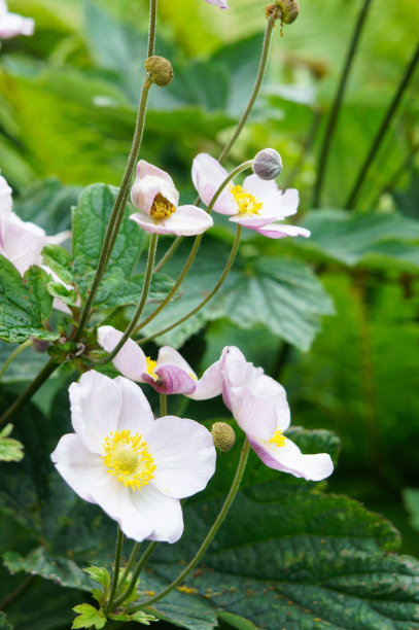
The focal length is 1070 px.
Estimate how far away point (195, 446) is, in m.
0.341
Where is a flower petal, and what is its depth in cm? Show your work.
Position in the image: (292, 459)
Edge pixels: (250, 445), (332, 471)
Size in the image = sqrt((332 - 250)^2 + (471 - 445)^2) = 86 px
True size: about 2.8 cm
Distance from the camera = focal length * true size / size in the image = 1070 * 2.8 / 86 = 34.8 cm
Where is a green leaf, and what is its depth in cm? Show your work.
Position in the image: (95, 236)
Edge pixels: (99, 184), (102, 301)
Size in the image = sqrt((102 - 99)^2 + (301 - 184)^2) = 117 px
True size: about 4.4 cm
Distance from the camera = focal length * true size / size in the image = 1070 * 4.4 / 117 = 40.2 cm
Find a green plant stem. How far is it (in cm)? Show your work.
Position in the image: (116, 207)
Edge pixels: (77, 339), (149, 81)
Size in the image = sqrt((149 - 77)^2 + (339 - 81)^2) = 268 px
True size: about 8.8 cm
Distance from the camera = focal length * true size / size in the image = 1070 * 8.8 / 268 = 35.1 cm
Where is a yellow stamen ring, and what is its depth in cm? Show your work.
Position in the image: (129, 459)
Edge pixels: (111, 432), (145, 485)
Size in the image = sqrt((145 - 111)^2 + (485 - 432)^2) = 63 px
True size: about 2.0 cm
Distance from the camera = focal length * true size / size in the image = 1070 * 2.0 / 63 = 34.0 cm
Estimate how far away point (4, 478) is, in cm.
43.3
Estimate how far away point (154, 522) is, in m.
0.327
